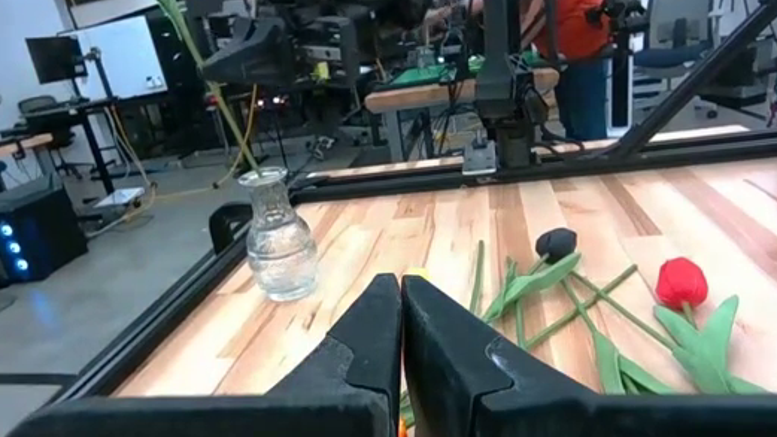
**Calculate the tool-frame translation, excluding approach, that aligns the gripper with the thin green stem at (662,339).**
Right: 21.2cm, down: 14.7cm

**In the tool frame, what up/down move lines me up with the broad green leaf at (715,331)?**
Down: 12.9cm

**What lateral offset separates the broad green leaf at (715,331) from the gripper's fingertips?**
Right: 23.4cm

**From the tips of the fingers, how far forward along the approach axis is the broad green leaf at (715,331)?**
18.1cm

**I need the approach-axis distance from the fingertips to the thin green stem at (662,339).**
19.9cm

